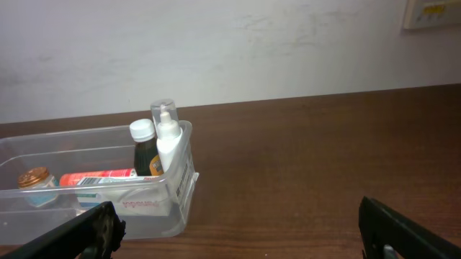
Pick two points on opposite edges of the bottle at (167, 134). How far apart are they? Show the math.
True span ≈ 3.2 cm
Edges: (157, 136), (182, 132)
Span in the image = √((182 - 157)² + (136 - 132)²) = 25 px
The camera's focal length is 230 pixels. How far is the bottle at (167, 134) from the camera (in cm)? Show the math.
Depth = focal length · true span / span in the image = 230 · 3.2 / 25 = 29.4 cm
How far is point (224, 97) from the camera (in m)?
0.627
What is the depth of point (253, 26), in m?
0.535
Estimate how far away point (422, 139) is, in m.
0.394
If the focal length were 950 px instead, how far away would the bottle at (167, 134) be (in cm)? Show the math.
Depth = focal length · true span / span in the image = 950 · 3.2 / 25 = 121.6 cm
